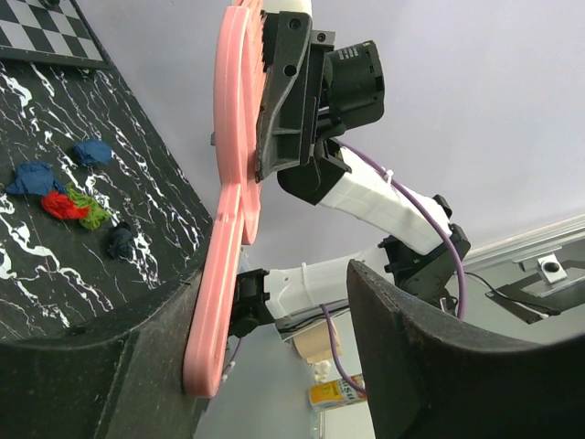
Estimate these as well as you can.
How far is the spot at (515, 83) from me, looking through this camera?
It's roughly 659 mm from the lens.
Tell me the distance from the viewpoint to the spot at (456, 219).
That's 790 mm.
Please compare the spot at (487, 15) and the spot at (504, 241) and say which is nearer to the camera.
The spot at (487, 15) is nearer the lens.
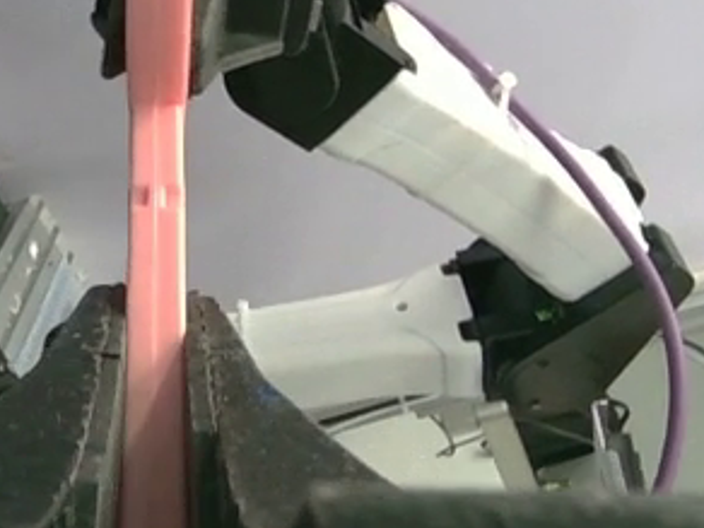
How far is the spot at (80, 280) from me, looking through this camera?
It's roughly 866 mm from the lens.
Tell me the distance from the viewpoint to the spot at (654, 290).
That's 491 mm.
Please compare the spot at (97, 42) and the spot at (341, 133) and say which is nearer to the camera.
The spot at (341, 133) is nearer the lens.
